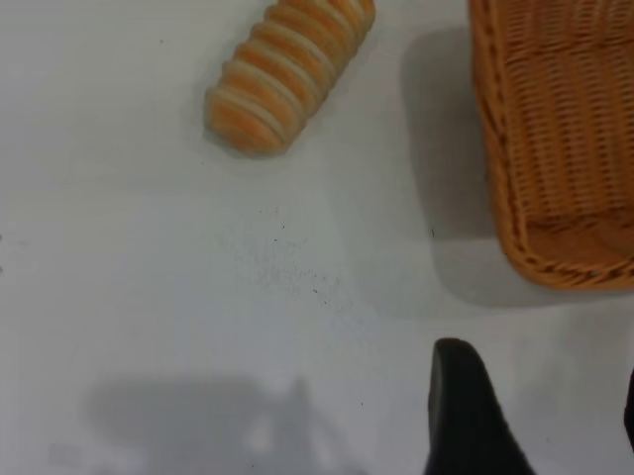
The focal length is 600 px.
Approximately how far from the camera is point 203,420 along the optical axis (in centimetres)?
35.7

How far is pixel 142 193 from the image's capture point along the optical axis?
383mm

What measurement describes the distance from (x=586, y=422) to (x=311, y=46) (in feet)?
0.991

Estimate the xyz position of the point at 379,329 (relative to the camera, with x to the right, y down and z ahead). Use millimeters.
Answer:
(36, 54, 390)

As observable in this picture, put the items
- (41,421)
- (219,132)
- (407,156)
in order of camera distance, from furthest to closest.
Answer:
(407,156)
(219,132)
(41,421)

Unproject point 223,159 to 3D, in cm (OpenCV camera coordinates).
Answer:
(-6.6, -5.6, 39.8)

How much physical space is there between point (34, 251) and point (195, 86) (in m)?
0.146

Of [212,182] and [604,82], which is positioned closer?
[212,182]

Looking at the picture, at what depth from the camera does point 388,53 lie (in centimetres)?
43.9

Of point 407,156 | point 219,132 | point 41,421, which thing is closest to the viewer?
point 41,421

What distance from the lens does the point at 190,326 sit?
36.9cm

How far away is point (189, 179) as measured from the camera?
0.390 meters

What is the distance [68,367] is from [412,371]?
20.6 centimetres

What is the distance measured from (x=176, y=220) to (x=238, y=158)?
0.189 ft

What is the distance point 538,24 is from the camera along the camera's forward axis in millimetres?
429

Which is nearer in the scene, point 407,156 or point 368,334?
point 368,334

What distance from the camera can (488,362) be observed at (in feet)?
1.305

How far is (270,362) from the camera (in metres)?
0.372

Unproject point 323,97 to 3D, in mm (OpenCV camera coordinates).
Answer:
(0, -98, 401)

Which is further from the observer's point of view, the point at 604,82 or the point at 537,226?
the point at 604,82

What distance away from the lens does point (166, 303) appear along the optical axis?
1.212 ft

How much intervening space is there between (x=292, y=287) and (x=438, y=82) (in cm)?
18.6

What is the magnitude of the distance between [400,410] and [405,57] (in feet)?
0.810
